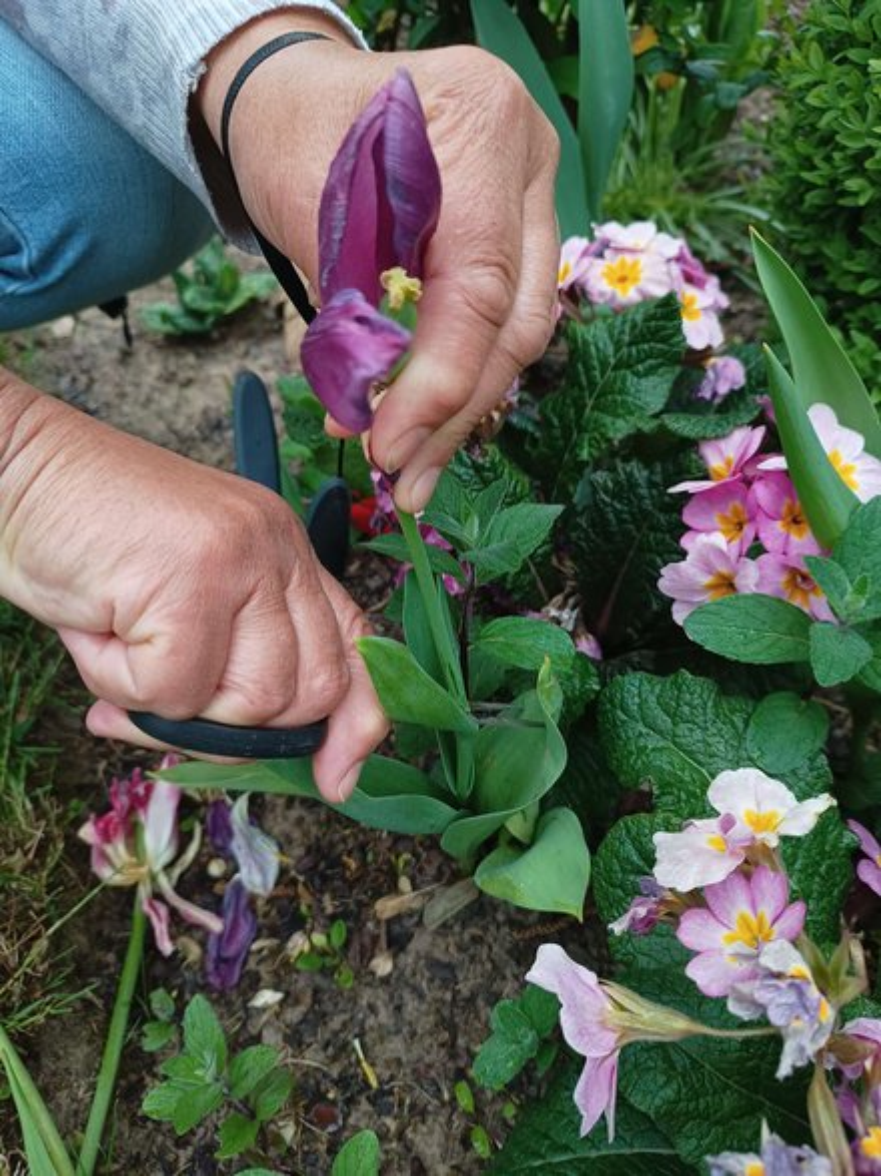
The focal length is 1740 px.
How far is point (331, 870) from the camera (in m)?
0.547
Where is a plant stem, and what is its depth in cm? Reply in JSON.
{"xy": [113, 1044], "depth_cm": 50.2}
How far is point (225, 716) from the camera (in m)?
0.400
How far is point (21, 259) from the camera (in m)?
0.570
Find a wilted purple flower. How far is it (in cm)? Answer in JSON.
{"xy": [373, 251], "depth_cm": 33.2}
